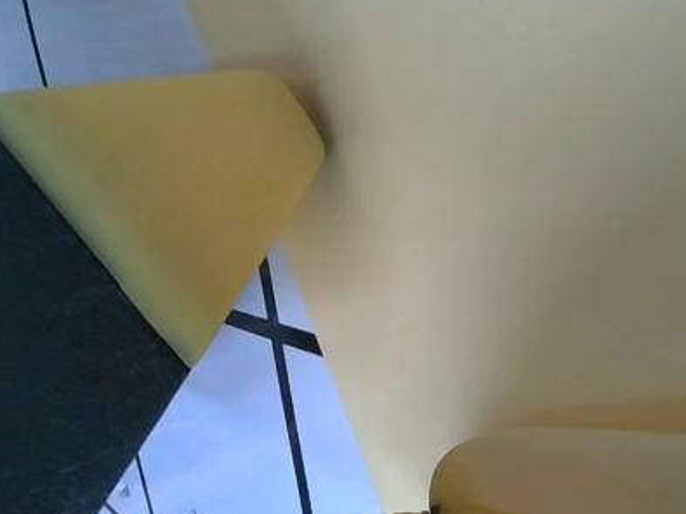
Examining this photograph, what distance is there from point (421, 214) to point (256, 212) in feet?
0.070

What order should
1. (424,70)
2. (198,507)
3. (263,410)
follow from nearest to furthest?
(424,70) → (263,410) → (198,507)

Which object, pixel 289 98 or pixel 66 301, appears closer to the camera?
pixel 66 301

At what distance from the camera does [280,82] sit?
0.100 m

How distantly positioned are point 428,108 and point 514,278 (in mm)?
24

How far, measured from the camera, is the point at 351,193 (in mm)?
102

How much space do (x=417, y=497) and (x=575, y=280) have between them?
0.051 m

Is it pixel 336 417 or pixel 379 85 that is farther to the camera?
pixel 336 417

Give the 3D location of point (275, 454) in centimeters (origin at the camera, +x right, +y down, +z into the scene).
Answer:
(-1.4, 4.1, 14.4)

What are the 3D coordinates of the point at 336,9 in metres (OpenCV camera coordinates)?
(-0.001, -0.033, 0.095)

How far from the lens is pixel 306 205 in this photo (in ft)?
0.369

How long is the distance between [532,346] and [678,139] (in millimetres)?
31

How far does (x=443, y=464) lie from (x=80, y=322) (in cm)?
5.2

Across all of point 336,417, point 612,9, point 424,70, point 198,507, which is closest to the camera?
point 612,9

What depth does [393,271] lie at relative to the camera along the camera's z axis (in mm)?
99

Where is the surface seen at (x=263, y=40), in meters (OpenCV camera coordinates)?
(-0.012, -0.034, 0.111)

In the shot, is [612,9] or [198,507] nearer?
[612,9]

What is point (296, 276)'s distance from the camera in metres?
0.120

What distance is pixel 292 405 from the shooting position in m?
0.133

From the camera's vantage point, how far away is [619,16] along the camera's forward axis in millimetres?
63

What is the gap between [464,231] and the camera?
8.6cm

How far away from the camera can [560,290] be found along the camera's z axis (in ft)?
0.249
